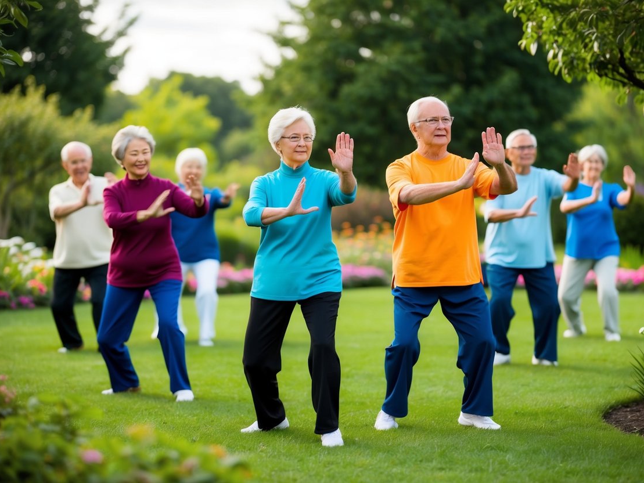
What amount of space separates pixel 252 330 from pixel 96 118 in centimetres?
2889

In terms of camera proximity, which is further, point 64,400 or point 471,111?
point 471,111

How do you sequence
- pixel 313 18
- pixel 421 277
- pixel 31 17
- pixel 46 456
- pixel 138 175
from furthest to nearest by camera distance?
pixel 313 18
pixel 31 17
pixel 138 175
pixel 421 277
pixel 46 456

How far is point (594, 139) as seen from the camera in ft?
124

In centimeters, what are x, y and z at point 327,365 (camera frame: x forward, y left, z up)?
(514, -3, -80)

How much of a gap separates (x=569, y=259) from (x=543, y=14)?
4.18m

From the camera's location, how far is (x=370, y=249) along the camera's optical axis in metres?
20.4

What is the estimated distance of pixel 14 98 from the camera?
19.9 meters

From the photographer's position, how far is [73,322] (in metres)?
9.61

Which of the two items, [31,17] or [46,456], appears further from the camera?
[31,17]

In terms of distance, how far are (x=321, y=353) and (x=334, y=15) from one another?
28206 millimetres

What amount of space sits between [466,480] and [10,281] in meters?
11.0

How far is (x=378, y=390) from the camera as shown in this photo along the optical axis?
719 centimetres

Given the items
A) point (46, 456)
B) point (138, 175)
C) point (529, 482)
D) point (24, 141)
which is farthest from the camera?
point (24, 141)

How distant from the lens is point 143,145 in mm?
6713

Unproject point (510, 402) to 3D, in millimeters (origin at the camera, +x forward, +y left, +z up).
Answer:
(6599, -1565, -1331)

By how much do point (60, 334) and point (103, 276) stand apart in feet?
3.26

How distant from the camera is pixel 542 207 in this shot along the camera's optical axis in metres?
8.18

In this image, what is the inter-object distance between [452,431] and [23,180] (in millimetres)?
16284

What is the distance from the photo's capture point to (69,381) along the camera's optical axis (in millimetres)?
7658

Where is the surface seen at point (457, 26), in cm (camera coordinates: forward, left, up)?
(2957, -504, 797)

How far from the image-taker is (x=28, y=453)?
292cm

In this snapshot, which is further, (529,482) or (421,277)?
(421,277)
